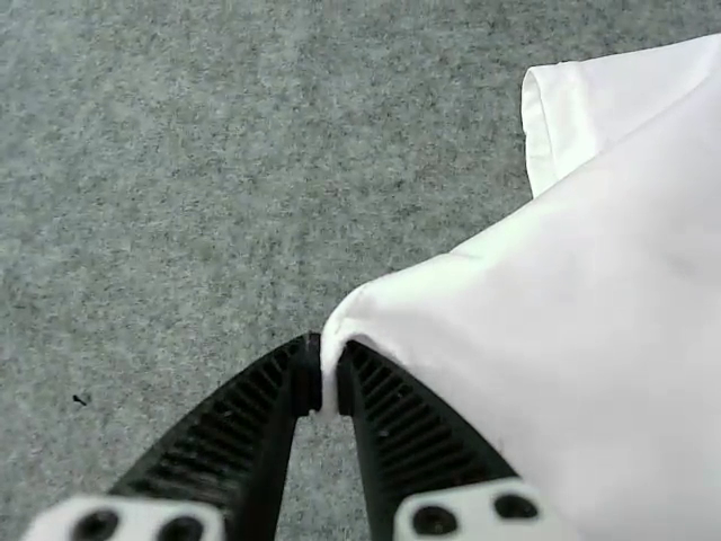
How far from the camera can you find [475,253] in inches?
6.47

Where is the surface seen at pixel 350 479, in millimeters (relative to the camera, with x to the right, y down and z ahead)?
(2, 79, 190)

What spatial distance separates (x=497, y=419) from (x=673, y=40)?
16.5cm

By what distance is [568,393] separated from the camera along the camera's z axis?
153 mm

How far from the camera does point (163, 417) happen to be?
21.5 cm

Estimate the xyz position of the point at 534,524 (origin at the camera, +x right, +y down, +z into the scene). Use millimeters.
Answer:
(26, 36, 71)

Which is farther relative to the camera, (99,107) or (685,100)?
(99,107)

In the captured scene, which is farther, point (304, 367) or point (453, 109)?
point (453, 109)

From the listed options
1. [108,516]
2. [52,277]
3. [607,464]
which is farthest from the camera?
[52,277]

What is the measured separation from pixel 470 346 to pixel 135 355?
0.15 metres

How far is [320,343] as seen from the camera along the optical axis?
0.14 metres

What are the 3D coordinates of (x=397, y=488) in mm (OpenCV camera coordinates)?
(8, 36, 83)

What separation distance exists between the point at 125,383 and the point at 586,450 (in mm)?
182

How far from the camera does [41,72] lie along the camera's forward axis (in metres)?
0.29

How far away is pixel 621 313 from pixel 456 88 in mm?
116

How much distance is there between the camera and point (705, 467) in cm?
14.3

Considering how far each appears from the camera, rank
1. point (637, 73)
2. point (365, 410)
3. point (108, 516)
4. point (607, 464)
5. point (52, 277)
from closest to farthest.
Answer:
1. point (108, 516)
2. point (365, 410)
3. point (607, 464)
4. point (637, 73)
5. point (52, 277)

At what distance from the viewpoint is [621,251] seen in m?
0.16

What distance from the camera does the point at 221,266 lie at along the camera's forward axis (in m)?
0.23

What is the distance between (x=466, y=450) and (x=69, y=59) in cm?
30.4

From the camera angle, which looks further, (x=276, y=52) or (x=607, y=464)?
(x=276, y=52)

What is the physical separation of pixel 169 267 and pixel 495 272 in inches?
5.77

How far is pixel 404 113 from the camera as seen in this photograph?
224mm
